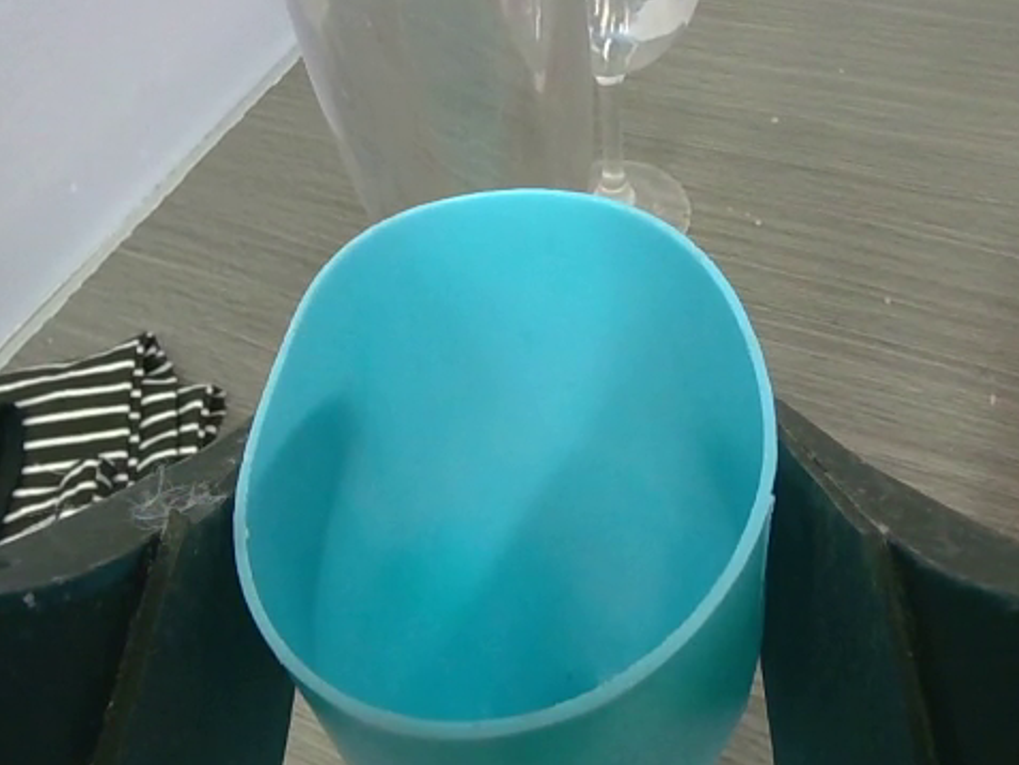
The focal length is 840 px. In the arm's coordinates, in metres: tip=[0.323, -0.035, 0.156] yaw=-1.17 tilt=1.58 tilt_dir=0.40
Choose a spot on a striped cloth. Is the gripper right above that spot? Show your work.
Striped cloth: pixel (52, 439)
Going straight down, the gripper lands at: (531, 427)
Gap right in the picture ~ -0.193 m
Gap up in the picture ~ 0.086 m
Picture right, in the arm's axes = (cos(yaw), sin(yaw)) = (cos(-1.17), sin(-1.17)) = (0.390, -0.921)
Picture up, in the arm's axes = (-sin(yaw), cos(yaw)) = (0.921, 0.390)
Move = gap right * picture right + gap up * picture up = -0.193 * (0.390, -0.921) + 0.086 * (0.921, 0.390) = (0.004, 0.211) m
New position = tip + move = (0.323, -0.035) + (0.004, 0.211) = (0.327, 0.176) m
Length of the move = sqrt(0.004**2 + 0.211**2) = 0.211 m
Lined up (within 0.02 m)? 0.211 >= 0.02, so no
